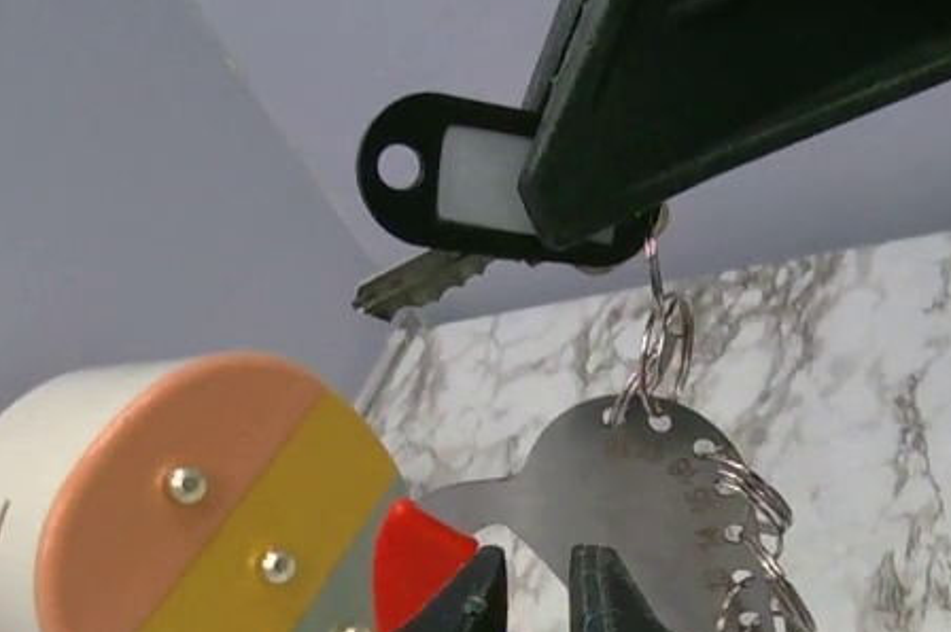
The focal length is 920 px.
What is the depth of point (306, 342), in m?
0.858
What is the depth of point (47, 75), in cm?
65.4
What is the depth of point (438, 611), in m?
0.111
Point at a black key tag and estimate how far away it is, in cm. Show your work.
Pixel: (446, 145)
Edges: (492, 256), (521, 110)
Span in pixels = √((521 - 492)² + (256 - 110)²) = 149 px
Physical span ≈ 2.2 cm
Depth = focal length · physical span / span in pixels = 920 · 2.2 / 149 = 13.6 cm
